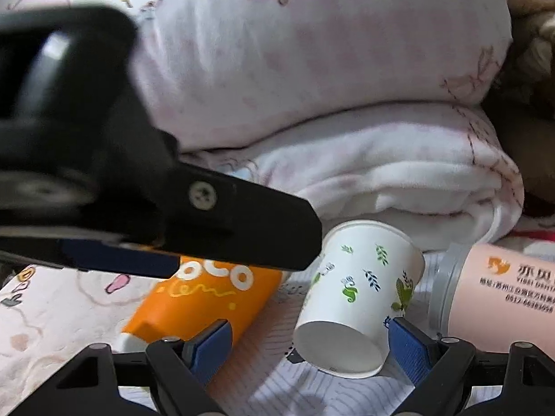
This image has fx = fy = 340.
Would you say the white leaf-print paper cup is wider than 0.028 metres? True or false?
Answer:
True
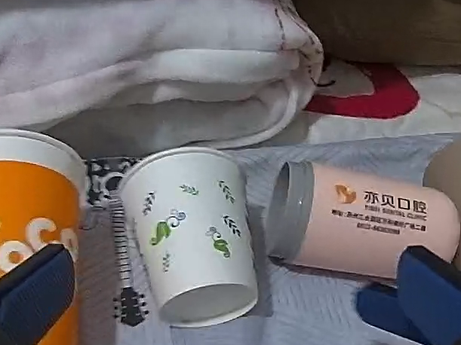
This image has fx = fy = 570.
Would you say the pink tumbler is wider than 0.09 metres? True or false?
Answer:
False
